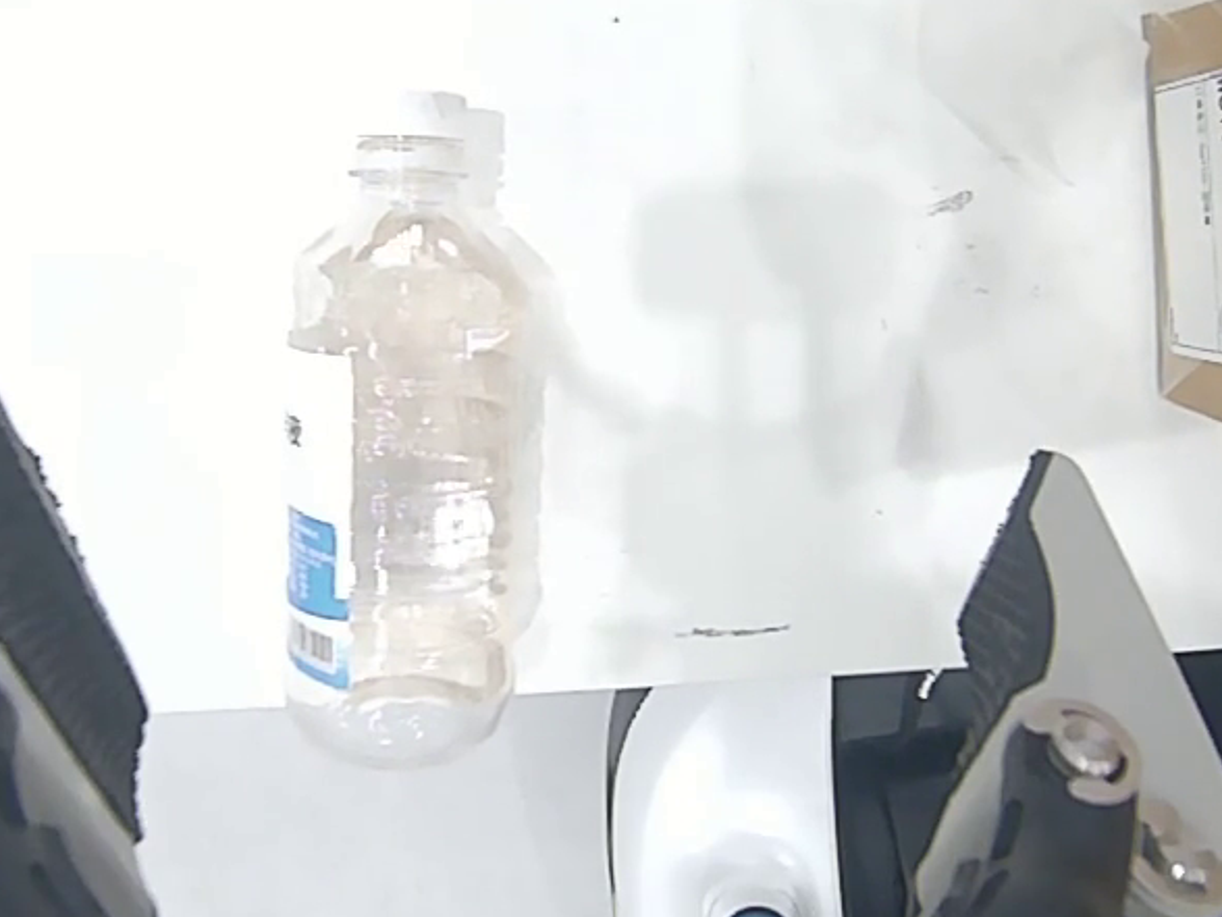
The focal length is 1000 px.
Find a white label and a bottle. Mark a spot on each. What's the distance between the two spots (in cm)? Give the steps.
White label: pixel (319, 383), depth: about 25.7 cm
Bottle: pixel (410, 377), depth: about 26.8 cm
Offset across the image: about 2.2 cm
Depth offset = 26.8 - 25.7 = 1.1 cm
Total distance = sqrt(offset across the image^2 + depth offset^2) = sqrt(2.2^2 + 1.1^2) = 2.5 cm
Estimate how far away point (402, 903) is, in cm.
106.3
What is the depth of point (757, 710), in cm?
63.5
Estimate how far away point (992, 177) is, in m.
0.285
